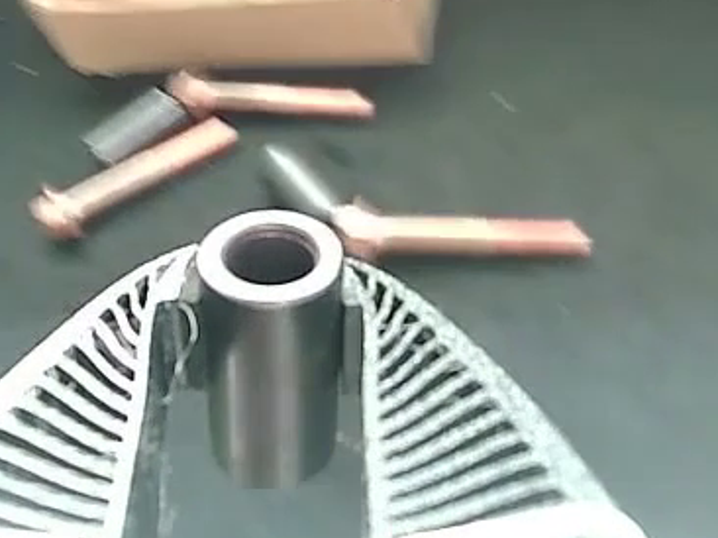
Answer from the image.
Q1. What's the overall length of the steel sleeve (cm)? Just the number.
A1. 4.3

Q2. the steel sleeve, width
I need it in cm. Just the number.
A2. 2.0

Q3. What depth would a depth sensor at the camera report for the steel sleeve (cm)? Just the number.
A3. 12.5

